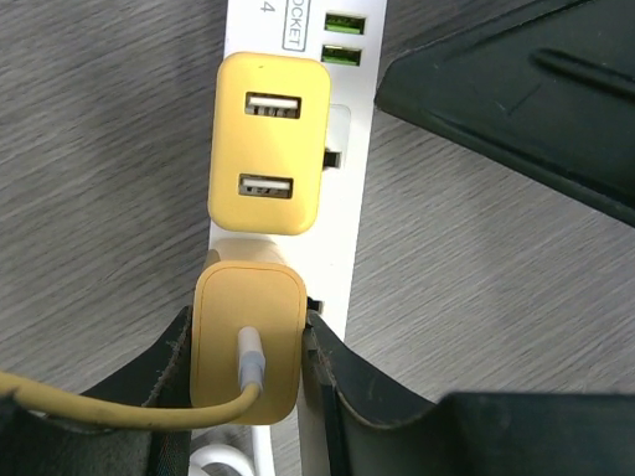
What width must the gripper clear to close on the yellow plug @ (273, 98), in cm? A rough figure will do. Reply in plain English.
Close to 3 cm.

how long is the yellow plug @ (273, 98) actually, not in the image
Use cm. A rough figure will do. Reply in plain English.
close to 4 cm

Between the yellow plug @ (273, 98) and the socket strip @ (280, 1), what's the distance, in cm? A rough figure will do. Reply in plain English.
It comes to 5 cm.

